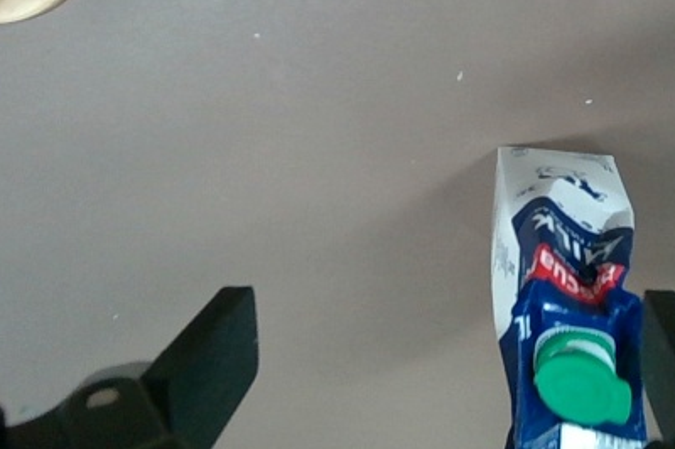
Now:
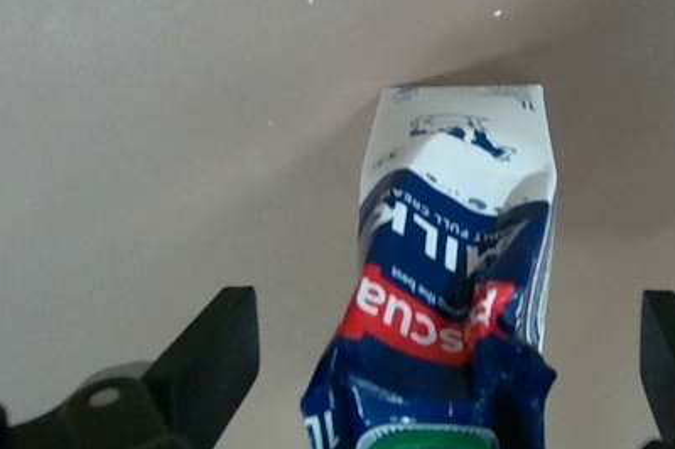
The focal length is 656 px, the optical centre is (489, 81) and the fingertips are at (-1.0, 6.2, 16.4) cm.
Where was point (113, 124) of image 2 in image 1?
[303, 149]
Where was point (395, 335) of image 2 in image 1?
[560, 283]
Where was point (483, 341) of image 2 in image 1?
[611, 289]
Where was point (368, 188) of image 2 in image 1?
[517, 206]
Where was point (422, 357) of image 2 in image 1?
[574, 298]
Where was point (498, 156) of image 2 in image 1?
[596, 198]
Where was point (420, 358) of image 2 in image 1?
[573, 298]
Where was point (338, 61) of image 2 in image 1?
[470, 123]
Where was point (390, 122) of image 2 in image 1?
[516, 168]
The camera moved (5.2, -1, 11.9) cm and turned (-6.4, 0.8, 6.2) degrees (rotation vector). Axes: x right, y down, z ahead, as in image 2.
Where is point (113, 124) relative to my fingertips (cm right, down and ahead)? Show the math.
Same point in image 1: (303, 149)
Lens distortion: small
Corrected for the turn = (303, 149) rotated by (6.4, -0.8, -6.2) degrees = (299, 96)
Disparity in x = 299 - 113 = 186 px
Pixels from centre = 299 - 489 = -190 px
Depth = (focal length * move right - pixels from centre * move ahead) / disparity = (656 * 5.2 - (-190) * 11.9) / 186 = (3411.2 - (-2261)) / 186 = 5672.2 / 186 = 30.5 cm
Right of the camera = (x - centre x) * depth / focal length = (113 - 489) * 30.5 / 656 = -17.5 cm
Down from the camera = (y - centre y) * depth / focal length = (124 - 81) * 30.5 / 656 = 2.0 cm
Offset = (right, down, depth) - fingertips = (-17.5, 2.0, 30.5) - (-1.0, 6.2, 16.4) = (-16.5, -4.2, 14.1) cm
Would closing now pinch that exact spot? no
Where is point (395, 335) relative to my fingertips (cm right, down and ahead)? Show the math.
Same point in image 1: (560, 283)
Lens distortion: small
Corrected for the turn = (560, 283) rotated by (6.4, -0.8, -6.2) degrees = (566, 197)
Disparity in x = 566 - 395 = 171 px
Pixels from centre = 566 - 489 = 77 px
Depth = (focal length * move right - pixels from centre * move ahead) / disparity = (656 * 5.2 - 77 * 11.9) / 171 = (3411.2 - 916.3) / 171 = 2494.9 / 171 = 14.6 cm
Right of the camera = (x - centre x) * depth / focal length = (395 - 489) * 14.6 / 656 = -2.1 cm
Down from the camera = (y - centre y) * depth / focal length = (335 - 81) * 14.6 / 656 = 5.7 cm
Offset = (right, down, depth) - fingertips = (-2.1, 5.7, 14.6) - (-1.0, 6.2, 16.4) = (-1.1, -0.5, -1.8) cm
Would closing now pinch that exact spot? yes
